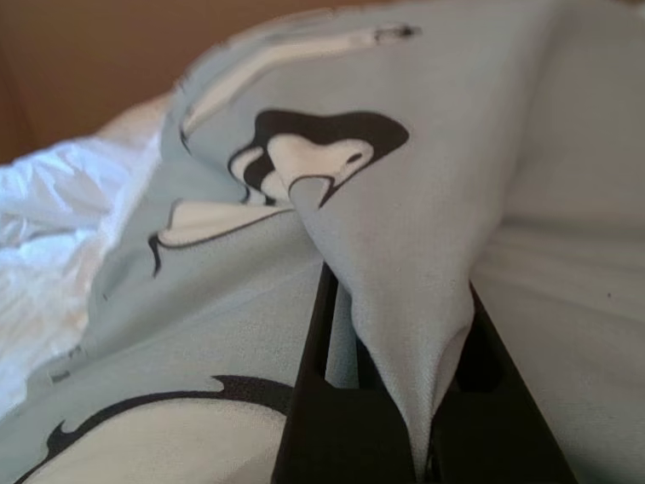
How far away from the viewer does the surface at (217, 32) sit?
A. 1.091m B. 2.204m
B
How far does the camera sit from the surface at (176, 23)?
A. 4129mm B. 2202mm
B
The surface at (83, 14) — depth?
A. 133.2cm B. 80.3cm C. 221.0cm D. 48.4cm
C
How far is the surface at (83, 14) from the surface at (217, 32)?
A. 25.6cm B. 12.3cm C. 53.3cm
C
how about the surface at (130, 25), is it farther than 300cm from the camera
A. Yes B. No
B
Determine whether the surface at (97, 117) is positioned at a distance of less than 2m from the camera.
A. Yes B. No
B
